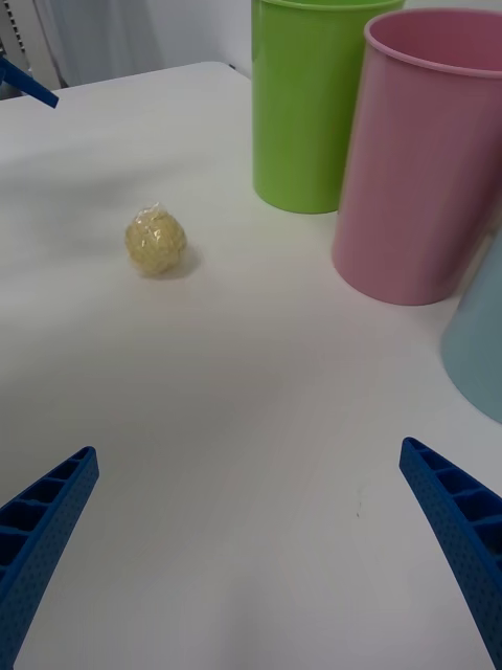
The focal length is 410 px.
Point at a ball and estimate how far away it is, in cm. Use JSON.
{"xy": [157, 242], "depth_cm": 41.0}
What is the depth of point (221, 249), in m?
0.484
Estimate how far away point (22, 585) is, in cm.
10.1
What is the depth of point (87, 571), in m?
0.270
